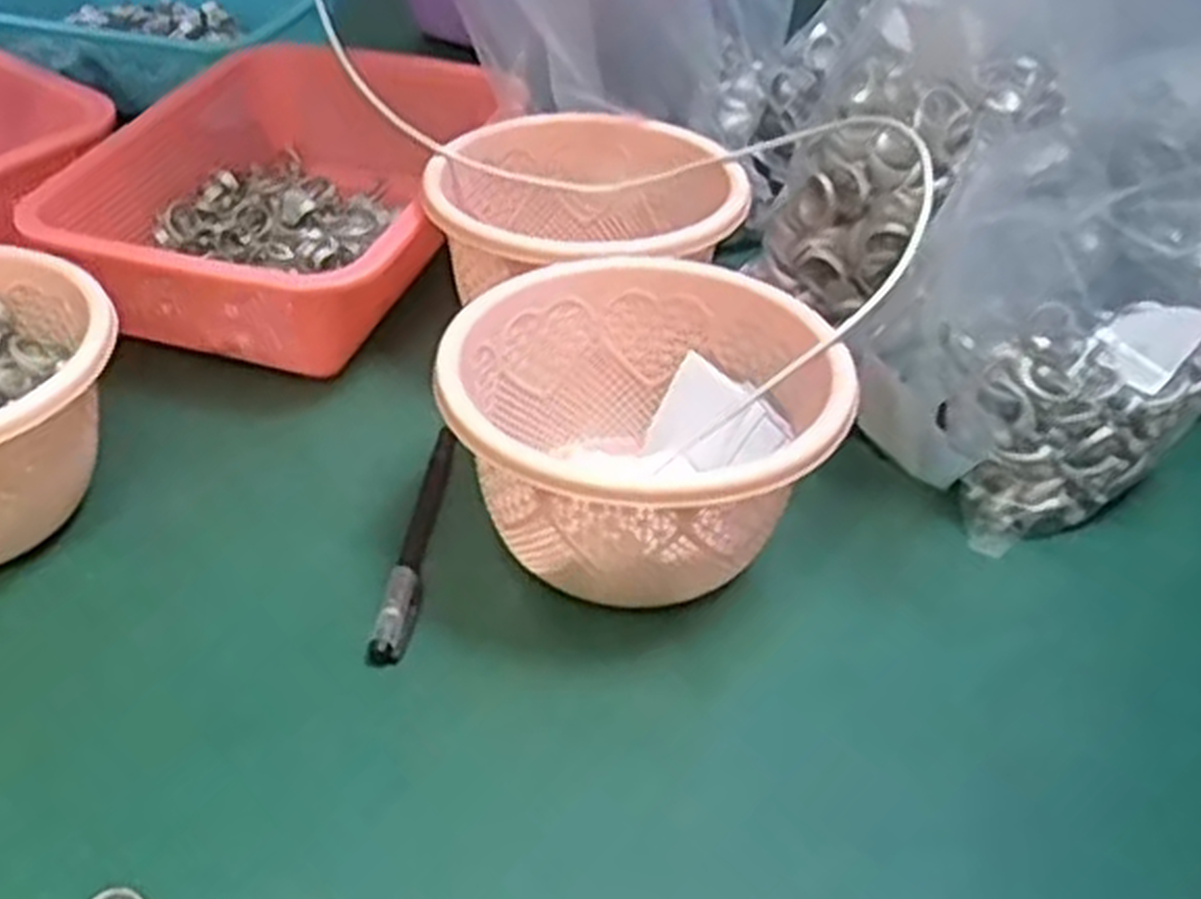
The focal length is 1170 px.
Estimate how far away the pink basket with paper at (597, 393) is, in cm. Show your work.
Edges: (434, 398), (859, 398)
True span ≈ 16.6 cm
Span in pixels = 859 − 434 = 425 px
Distance = focal length × true span / span in pixels = 1170 × 16.6 / 425 = 45.7 cm
